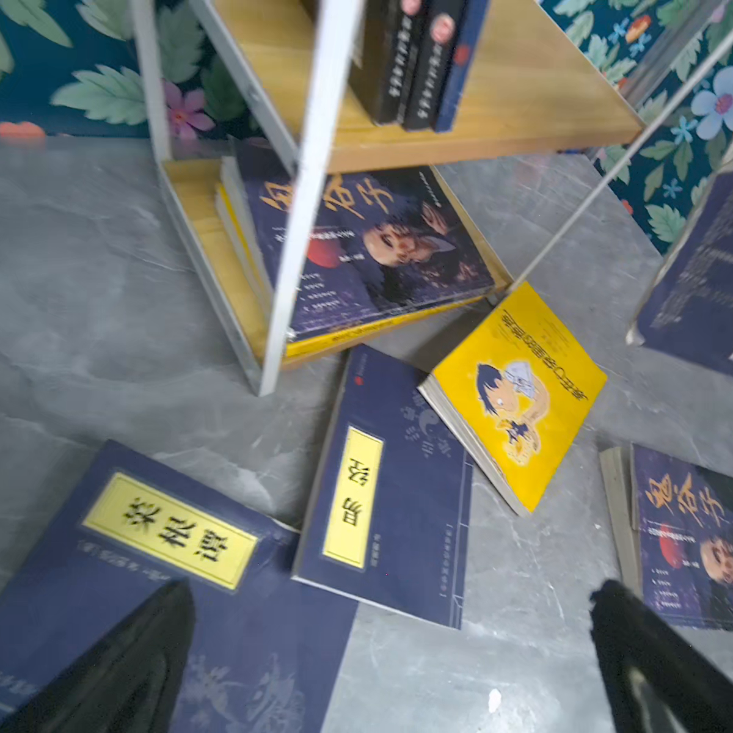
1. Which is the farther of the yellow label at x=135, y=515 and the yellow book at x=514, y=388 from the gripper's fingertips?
The yellow book.
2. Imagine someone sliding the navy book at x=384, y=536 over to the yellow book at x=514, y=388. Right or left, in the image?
Right.
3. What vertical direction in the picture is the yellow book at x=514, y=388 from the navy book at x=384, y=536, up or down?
Up.
